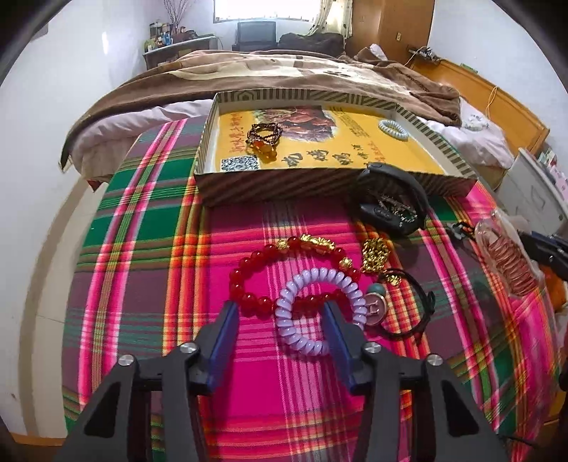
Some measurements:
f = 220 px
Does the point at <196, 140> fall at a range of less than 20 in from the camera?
yes
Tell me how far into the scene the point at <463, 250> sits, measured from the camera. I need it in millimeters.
approximately 163 mm
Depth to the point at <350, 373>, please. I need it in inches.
approximately 2.7 in
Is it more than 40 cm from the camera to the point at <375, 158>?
no
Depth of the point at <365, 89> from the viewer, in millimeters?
approximately 663 mm
